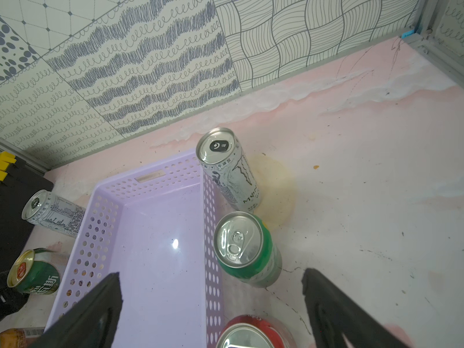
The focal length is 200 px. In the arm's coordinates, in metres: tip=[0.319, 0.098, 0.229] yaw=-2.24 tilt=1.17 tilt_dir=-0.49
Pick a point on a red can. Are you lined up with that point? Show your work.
Red can: at (252, 331)
Where the gripper would land if lowered straight down: (276, 316)
Offset right in the image: about -0.006 m
Offset up in the image: about -0.016 m
Image right, in the arm's axes = (cos(yaw), sin(yaw)) = (cos(-2.24), sin(-2.24)) = (-0.620, -0.784)
Image up, in the arm's axes = (-sin(yaw), cos(yaw)) = (0.784, -0.620)
Move = offset right * image right + offset up * image up = -0.006 * (-0.620, -0.784) + (-0.016) * (0.784, -0.620) = (-0.009, 0.015) m
New position = tip + move = (0.319, 0.098) + (-0.009, 0.015) = (0.310, 0.113) m
Length of the move = sqrt((-0.009)^2 + 0.015^2) = 0.017 m
Lined up (within 0.02 m)? 0.017 < 0.02, so yes
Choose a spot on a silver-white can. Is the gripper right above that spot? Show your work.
Silver-white can: at (219, 152)
Where the gripper would land if lowered straight down: (276, 316)
Offset right in the image: about -0.017 m
Offset up in the image: about 0.143 m
Image right, in the arm's axes = (cos(yaw), sin(yaw)) = (cos(-2.24), sin(-2.24)) = (-0.620, -0.784)
Image up, in the arm's axes = (-sin(yaw), cos(yaw)) = (0.784, -0.620)
Move = offset right * image right + offset up * image up = -0.017 * (-0.620, -0.784) + 0.143 * (0.784, -0.620) = (0.123, -0.075) m
New position = tip + move = (0.319, 0.098) + (0.123, -0.075) = (0.442, 0.023) m
Length of the move = sqrt(0.123^2 + (-0.075)^2) = 0.144 m
Lined up (within 0.02 m)? 0.144 >= 0.02, so no
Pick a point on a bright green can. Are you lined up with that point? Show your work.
Bright green can: at (246, 251)
Where the gripper would land if lowered straight down: (276, 316)
Offset right in the image: about -0.004 m
Offset up in the image: about 0.043 m
Image right, in the arm's axes = (cos(yaw), sin(yaw)) = (cos(-2.24), sin(-2.24)) = (-0.620, -0.784)
Image up, in the arm's axes = (-sin(yaw), cos(yaw)) = (0.784, -0.620)
Move = offset right * image right + offset up * image up = -0.004 * (-0.620, -0.784) + 0.043 * (0.784, -0.620) = (0.036, -0.024) m
New position = tip + move = (0.319, 0.098) + (0.036, -0.024) = (0.355, 0.074) m
Length of the move = sqrt(0.036^2 + (-0.024)^2) = 0.043 m
Lined up (within 0.02 m)? 0.043 >= 0.02, so no
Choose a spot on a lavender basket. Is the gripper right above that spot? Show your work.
Lavender basket: at (152, 216)
Where the gripper would land if lowered straight down: (276, 316)
Offset right in the image: about -0.225 m
Offset up in the image: about 0.165 m
Image right, in the arm's axes = (cos(yaw), sin(yaw)) = (cos(-2.24), sin(-2.24)) = (-0.620, -0.784)
Image up, in the arm's axes = (-sin(yaw), cos(yaw)) = (0.784, -0.620)
Move = offset right * image right + offset up * image up = -0.225 * (-0.620, -0.784) + 0.165 * (0.784, -0.620) = (0.269, 0.074) m
New position = tip + move = (0.319, 0.098) + (0.269, 0.074) = (0.588, 0.172) m
Length of the move = sqrt(0.269^2 + 0.074^2) = 0.279 m
Lined up (within 0.02 m)? 0.279 >= 0.02, so no
